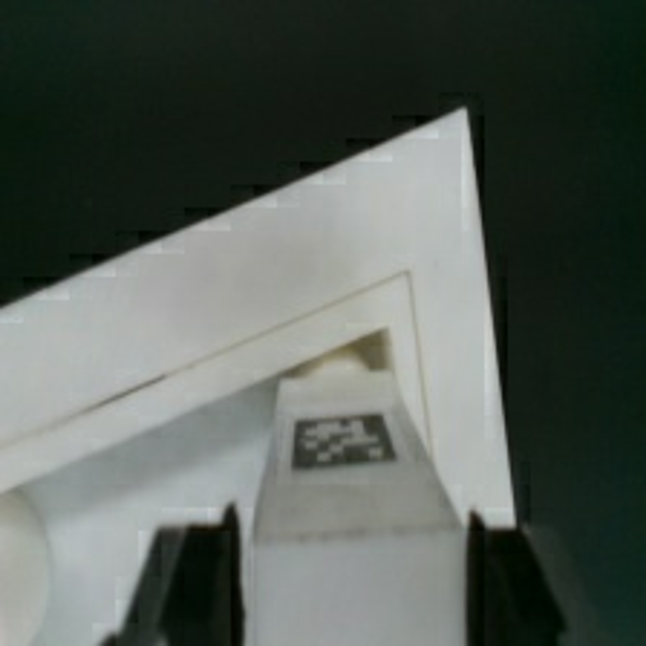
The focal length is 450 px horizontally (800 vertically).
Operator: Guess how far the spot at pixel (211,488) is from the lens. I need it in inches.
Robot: 6.0 in.
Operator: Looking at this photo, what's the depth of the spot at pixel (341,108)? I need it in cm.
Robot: 14.6 cm.
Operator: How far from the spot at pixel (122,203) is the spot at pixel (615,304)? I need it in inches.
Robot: 6.4 in.
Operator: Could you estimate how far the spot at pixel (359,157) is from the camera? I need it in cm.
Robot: 12.2 cm.
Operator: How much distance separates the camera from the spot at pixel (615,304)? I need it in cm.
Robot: 15.3 cm.
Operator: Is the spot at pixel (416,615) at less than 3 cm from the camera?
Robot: No.
